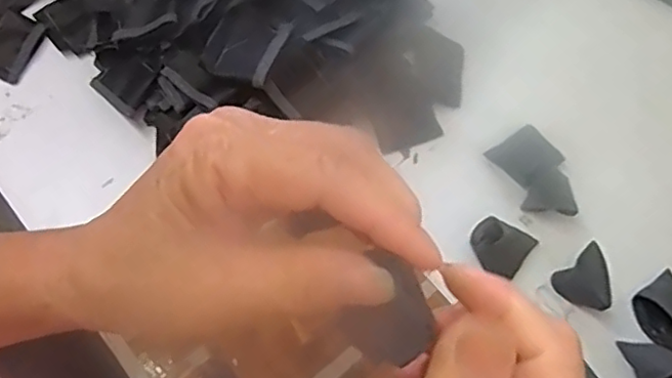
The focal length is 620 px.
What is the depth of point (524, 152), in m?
0.437
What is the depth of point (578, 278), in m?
0.391
